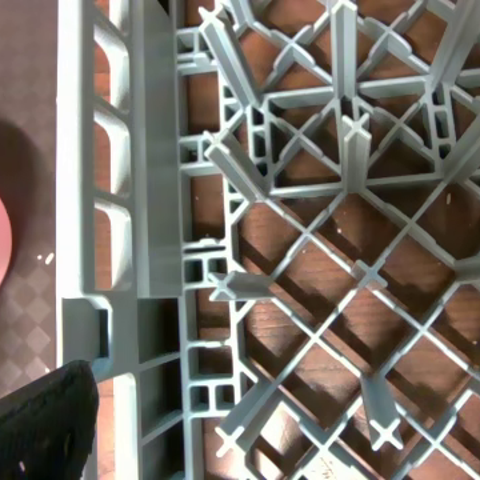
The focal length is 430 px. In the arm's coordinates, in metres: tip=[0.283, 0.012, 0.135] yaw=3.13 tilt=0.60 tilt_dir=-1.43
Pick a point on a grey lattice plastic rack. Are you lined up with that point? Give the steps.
Grey lattice plastic rack: at (355, 158)
Going straight down, the gripper lands at: (327, 348)
Error right in the picture: about 0.014 m
Error up in the picture: about 0.082 m
Picture right, in the arm's axes = (cos(yaw), sin(yaw)) = (cos(3.13), sin(3.13)) = (-1.000, 0.012)
Picture up, in the arm's axes = (-sin(yaw), cos(yaw)) = (-0.012, -1.000)
Move = error right * picture right + error up * picture up = 0.014 * (-1.000, 0.012) + 0.082 * (-0.012, -1.000) = (-0.015, -0.082) m
Goal = tip + move = (0.283, 0.012) + (-0.015, -0.082) = (0.268, -0.070) m
Distance to move = sqrt((-0.015)^2 + (-0.082)^2) = 0.083 m
Lined up (within 0.02 m)? 0.083 >= 0.02, so no
